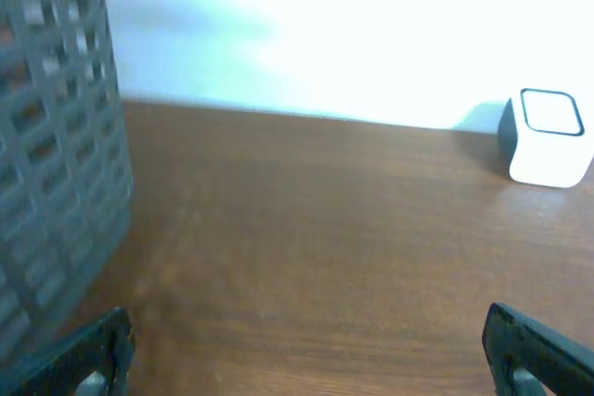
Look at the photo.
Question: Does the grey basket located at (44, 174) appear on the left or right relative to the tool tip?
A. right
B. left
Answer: B. left

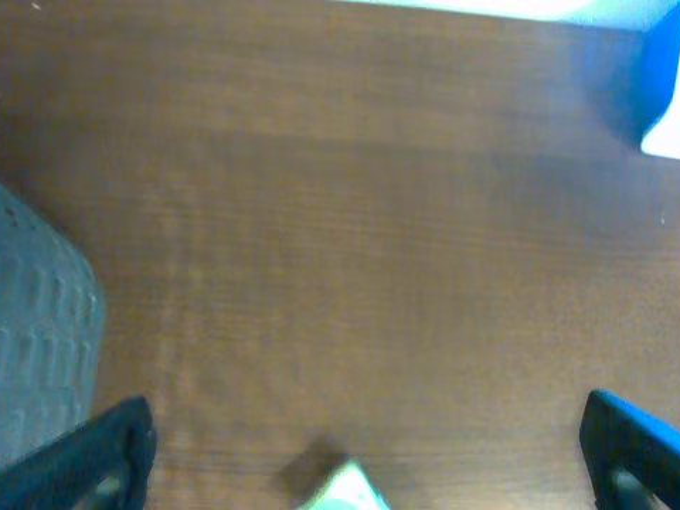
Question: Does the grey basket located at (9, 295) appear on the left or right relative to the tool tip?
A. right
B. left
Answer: B. left

